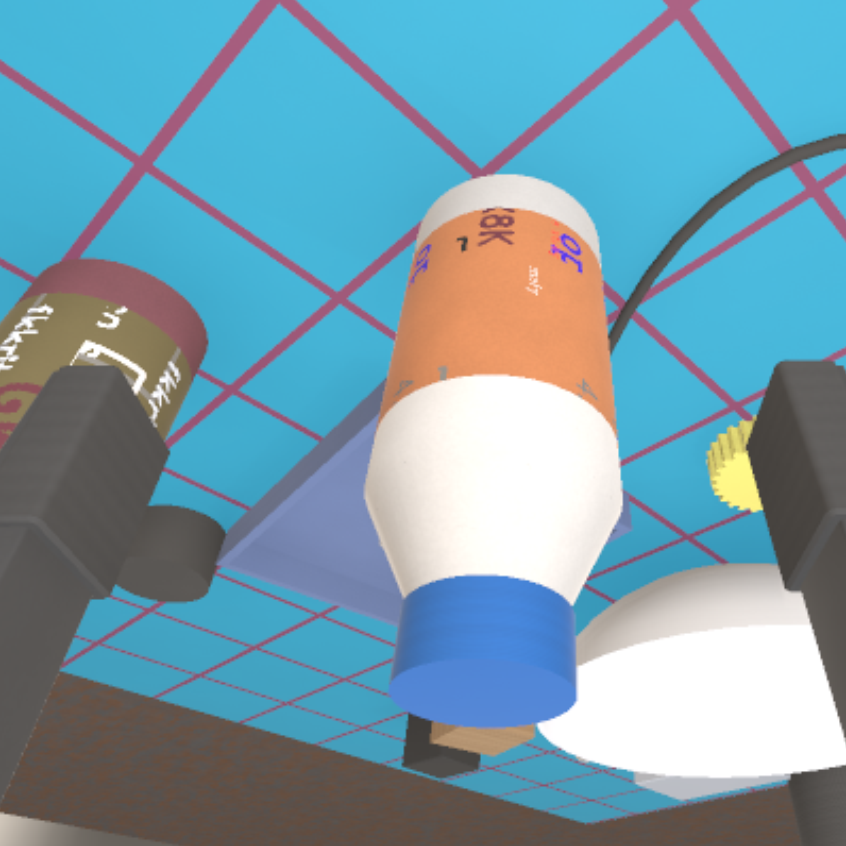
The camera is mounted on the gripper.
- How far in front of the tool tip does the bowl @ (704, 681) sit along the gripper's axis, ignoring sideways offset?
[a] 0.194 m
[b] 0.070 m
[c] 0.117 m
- [b]
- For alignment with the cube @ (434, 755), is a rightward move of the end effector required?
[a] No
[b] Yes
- [a]
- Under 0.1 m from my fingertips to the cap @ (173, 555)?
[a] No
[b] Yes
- [a]
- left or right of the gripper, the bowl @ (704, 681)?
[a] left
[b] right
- [b]
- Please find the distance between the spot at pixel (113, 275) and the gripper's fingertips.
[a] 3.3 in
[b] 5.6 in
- [b]
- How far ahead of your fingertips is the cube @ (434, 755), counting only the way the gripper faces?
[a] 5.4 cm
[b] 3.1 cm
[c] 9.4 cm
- [a]
